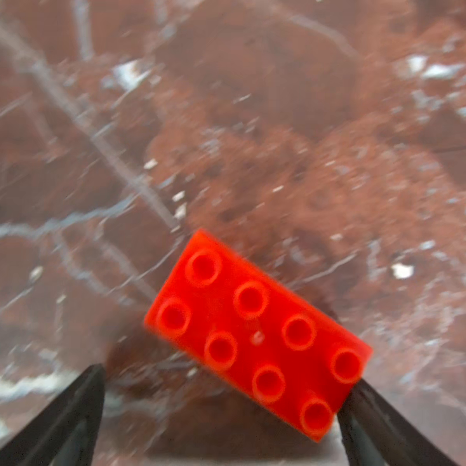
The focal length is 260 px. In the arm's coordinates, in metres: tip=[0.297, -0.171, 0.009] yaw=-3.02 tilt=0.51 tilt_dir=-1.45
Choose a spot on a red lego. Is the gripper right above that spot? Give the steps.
Red lego: pixel (258, 342)
Going straight down, the gripper lands at: (214, 378)
Gap right in the image ≈ 0.013 m
Gap up in the image ≈ 0.020 m
Image right, in the arm's axes = (cos(yaw), sin(yaw)) = (cos(-3.02), sin(-3.02)) = (-0.993, -0.121)
Image up, in the arm's axes = (-sin(yaw), cos(yaw)) = (0.121, -0.993)
Move = gap right × image right + gap up × image up = 0.013 × (-0.993, -0.121) + 0.020 × (0.121, -0.993) = (-0.010, -0.021) m
Goal = tip + move = (0.297, -0.171) + (-0.010, -0.021) = (0.287, -0.192) m
Length of the move = √((-0.010)² + (-0.021)²) = 0.023 m
Lined up (within 0.02 m)? 0.023 ≥ 0.02, so no
